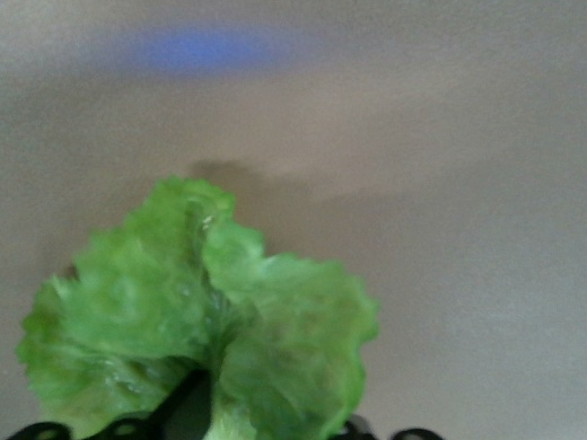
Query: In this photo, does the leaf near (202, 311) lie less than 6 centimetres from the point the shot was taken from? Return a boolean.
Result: False
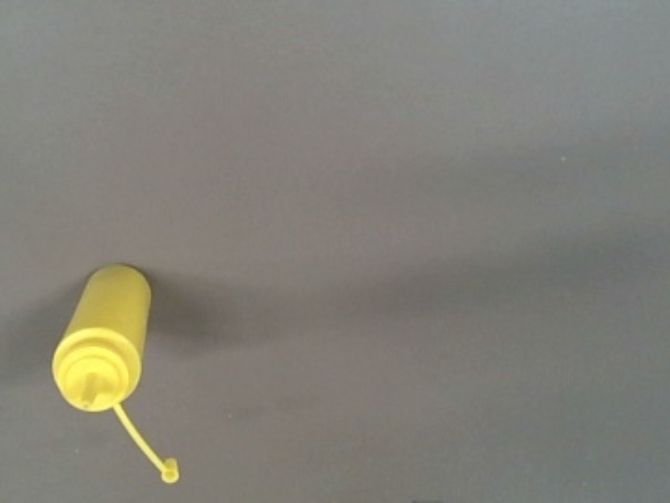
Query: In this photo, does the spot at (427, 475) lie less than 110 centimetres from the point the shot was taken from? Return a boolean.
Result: True
